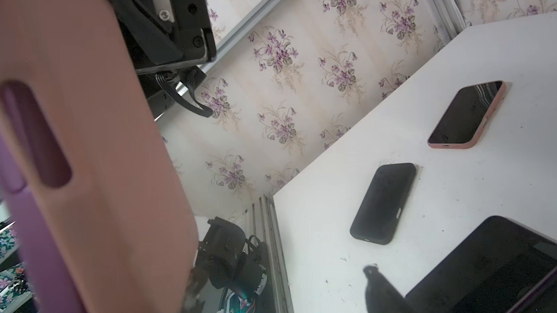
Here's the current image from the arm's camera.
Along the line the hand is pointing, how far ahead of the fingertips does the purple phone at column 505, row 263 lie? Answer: Approx. 108 millimeters.
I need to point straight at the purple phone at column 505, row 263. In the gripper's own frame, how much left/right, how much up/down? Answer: Right: 230 millimeters, down: 120 millimeters.
